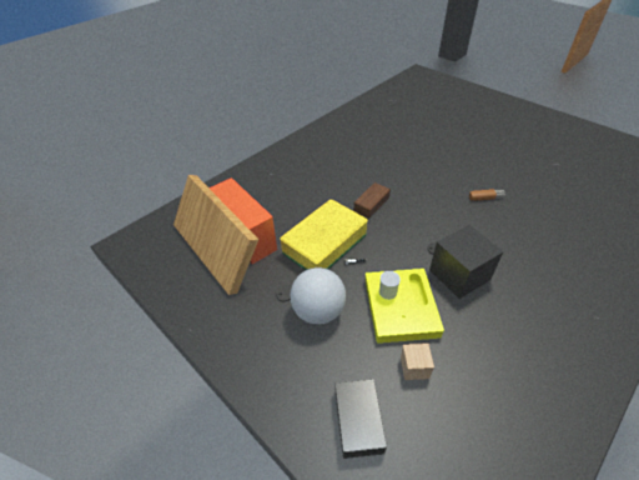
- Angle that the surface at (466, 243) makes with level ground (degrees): 0
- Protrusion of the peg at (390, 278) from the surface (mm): 27
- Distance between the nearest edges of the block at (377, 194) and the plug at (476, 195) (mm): 127
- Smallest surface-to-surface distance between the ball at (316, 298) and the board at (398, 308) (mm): 34
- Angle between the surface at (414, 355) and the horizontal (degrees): 0
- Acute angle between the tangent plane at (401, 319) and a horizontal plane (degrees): 1
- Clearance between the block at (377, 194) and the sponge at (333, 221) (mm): 28
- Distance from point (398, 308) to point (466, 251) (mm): 108
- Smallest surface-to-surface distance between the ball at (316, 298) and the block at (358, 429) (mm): 72
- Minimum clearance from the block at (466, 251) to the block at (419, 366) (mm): 97
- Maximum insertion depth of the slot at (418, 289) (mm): 14
